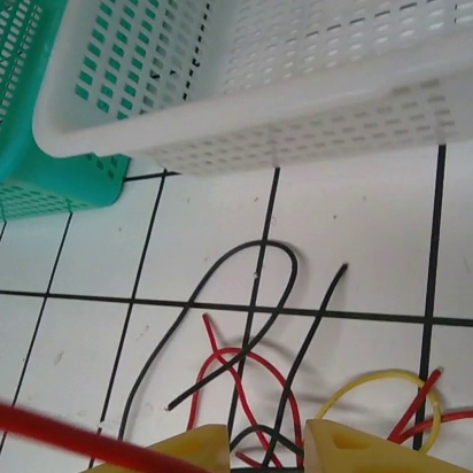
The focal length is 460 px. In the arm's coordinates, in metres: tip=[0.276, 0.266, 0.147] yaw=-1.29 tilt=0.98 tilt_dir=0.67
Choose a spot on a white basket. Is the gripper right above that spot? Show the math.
White basket: pixel (203, 86)
Spot straight below the gripper: (265, 447)
Offset right in the picture ~ -0.109 m
Offset up in the picture ~ 0.264 m
Picture right, in the arm's axes = (cos(yaw), sin(yaw)) = (cos(-1.29), sin(-1.29)) = (0.277, -0.961)
Picture up, in the arm's axes = (-sin(yaw), cos(yaw)) = (0.961, 0.277)
Move = offset right * picture right + offset up * picture up = -0.109 * (0.277, -0.961) + 0.264 * (0.961, 0.277) = (0.224, 0.178) m
Target = tip + move = (0.276, 0.266) + (0.224, 0.178) = (0.500, 0.444) m
Length of the move = sqrt(0.224**2 + 0.178**2) = 0.286 m
Lined up (within 0.02 m)? 0.286 >= 0.02, so no
